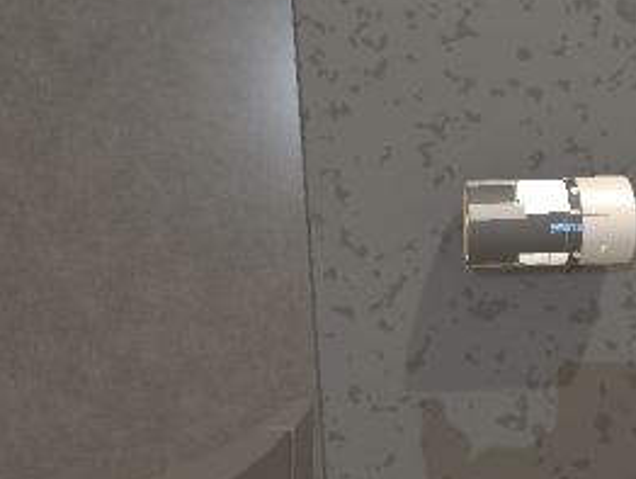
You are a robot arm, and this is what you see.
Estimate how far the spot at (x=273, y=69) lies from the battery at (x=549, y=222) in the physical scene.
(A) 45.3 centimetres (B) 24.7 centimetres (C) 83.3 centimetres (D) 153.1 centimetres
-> C
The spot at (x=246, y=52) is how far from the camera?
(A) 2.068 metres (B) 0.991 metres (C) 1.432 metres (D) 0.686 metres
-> B
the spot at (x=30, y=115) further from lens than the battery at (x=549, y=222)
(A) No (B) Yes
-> B
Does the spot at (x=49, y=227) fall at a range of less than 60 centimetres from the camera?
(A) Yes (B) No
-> B
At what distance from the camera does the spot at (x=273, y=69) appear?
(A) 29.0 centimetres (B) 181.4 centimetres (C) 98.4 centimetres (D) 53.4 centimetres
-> C
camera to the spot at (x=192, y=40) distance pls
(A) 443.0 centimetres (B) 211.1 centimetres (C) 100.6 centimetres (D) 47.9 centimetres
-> C
